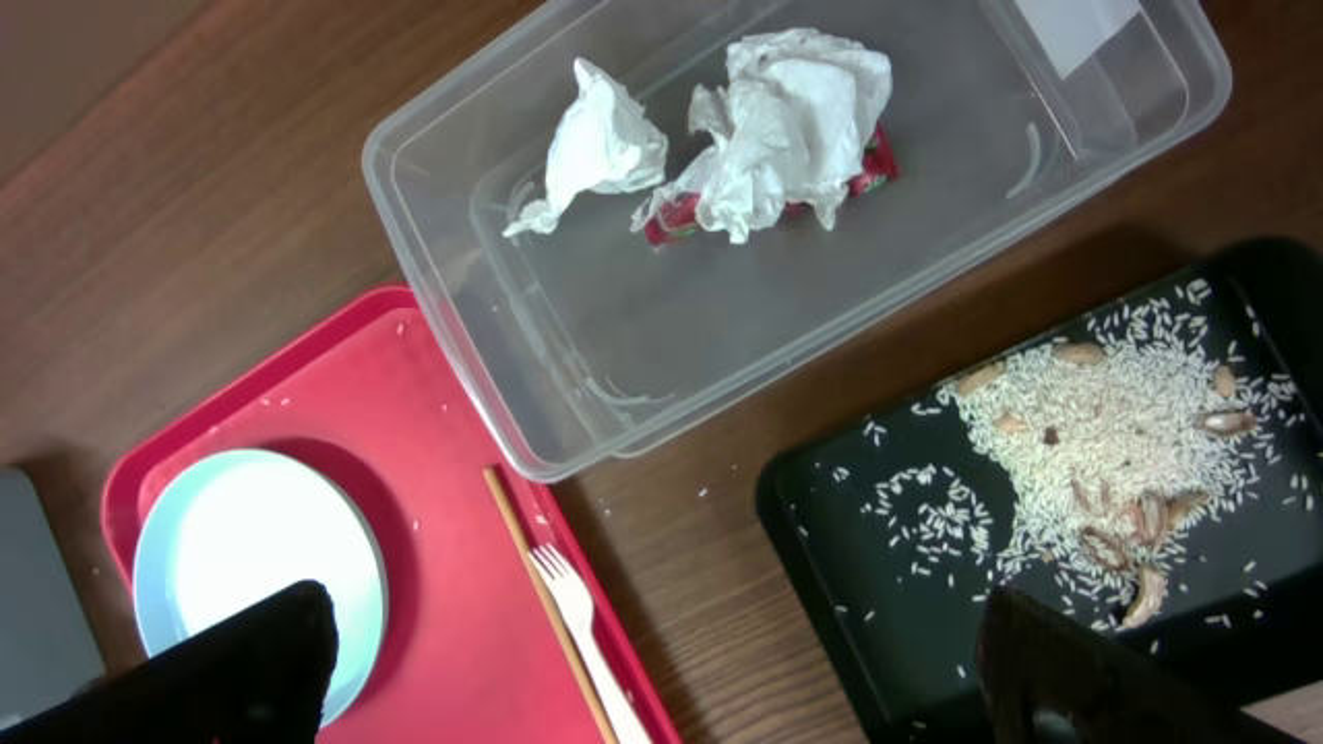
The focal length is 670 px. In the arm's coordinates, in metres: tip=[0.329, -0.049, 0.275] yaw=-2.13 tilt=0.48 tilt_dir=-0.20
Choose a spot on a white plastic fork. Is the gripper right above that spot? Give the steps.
White plastic fork: at (563, 579)
Where the gripper would land: (749, 441)
Error right in the picture ≈ -0.106 m
Error up in the picture ≈ -0.082 m
Picture right, in the arm's axes = (cos(yaw), sin(yaw)) = (cos(-2.13), sin(-2.13)) = (-0.531, -0.848)
Picture up, in the arm's axes = (-sin(yaw), cos(yaw)) = (0.848, -0.531)
Move = error right * picture right + error up * picture up = -0.106 * (-0.531, -0.848) + (-0.082) * (0.848, -0.531) = (-0.013, 0.133) m
Target = tip + move = (0.329, -0.049) + (-0.013, 0.133) = (0.316, 0.084) m
Distance to move = sqrt((-0.013)^2 + 0.133^2) = 0.134 m
Lined up (within 0.02 m)? 0.134 >= 0.02, so no
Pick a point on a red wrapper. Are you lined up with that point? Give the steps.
Red wrapper: at (672, 224)
Where the gripper would land: (749, 441)
Error right in the picture ≈ -0.039 m
Error up in the picture ≈ 0.116 m
Picture right, in the arm's axes = (cos(yaw), sin(yaw)) = (cos(-2.13), sin(-2.13)) = (-0.531, -0.848)
Picture up, in the arm's axes = (-sin(yaw), cos(yaw)) = (0.848, -0.531)
Move = error right * picture right + error up * picture up = -0.039 * (-0.531, -0.848) + 0.116 * (0.848, -0.531) = (0.119, -0.029) m
Target = tip + move = (0.329, -0.049) + (0.119, -0.029) = (0.448, -0.078) m
Distance to move = sqrt(0.119^2 + (-0.029)^2) = 0.122 m
Lined up (within 0.02 m)? 0.122 >= 0.02, so no
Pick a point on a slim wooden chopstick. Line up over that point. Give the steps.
Slim wooden chopstick: at (488, 474)
Where the gripper would land: (749, 441)
Error right in the picture ≈ -0.153 m
Error up in the picture ≈ -0.023 m
Picture right, in the arm's axes = (cos(yaw), sin(yaw)) = (cos(-2.13), sin(-2.13)) = (-0.531, -0.848)
Picture up, in the arm's axes = (-sin(yaw), cos(yaw)) = (0.848, -0.531)
Move = error right * picture right + error up * picture up = -0.153 * (-0.531, -0.848) + (-0.023) * (0.848, -0.531) = (0.062, 0.142) m
Target = tip + move = (0.329, -0.049) + (0.062, 0.142) = (0.391, 0.093) m
Distance to move = sqrt(0.062^2 + 0.142^2) = 0.155 m
Lined up before moving (within 0.02 m)? 0.155 >= 0.02, so no
